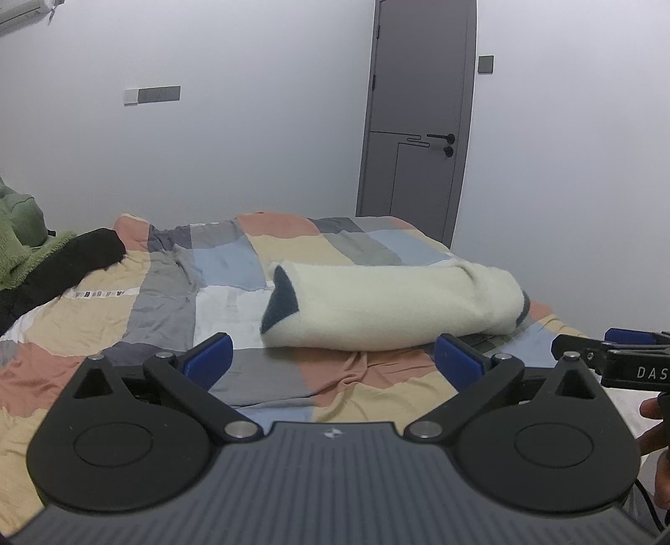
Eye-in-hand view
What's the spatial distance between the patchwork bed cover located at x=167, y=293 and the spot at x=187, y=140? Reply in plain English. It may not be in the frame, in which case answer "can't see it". Approximately 4.7 feet.
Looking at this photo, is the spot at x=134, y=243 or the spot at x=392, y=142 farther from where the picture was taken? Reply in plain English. My answer is the spot at x=392, y=142.
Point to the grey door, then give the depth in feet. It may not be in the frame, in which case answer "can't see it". x=418, y=125, 5.4 feet
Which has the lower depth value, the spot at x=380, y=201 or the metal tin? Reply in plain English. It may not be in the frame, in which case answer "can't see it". can't see it
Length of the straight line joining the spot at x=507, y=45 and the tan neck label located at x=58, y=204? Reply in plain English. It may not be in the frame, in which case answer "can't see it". can't see it
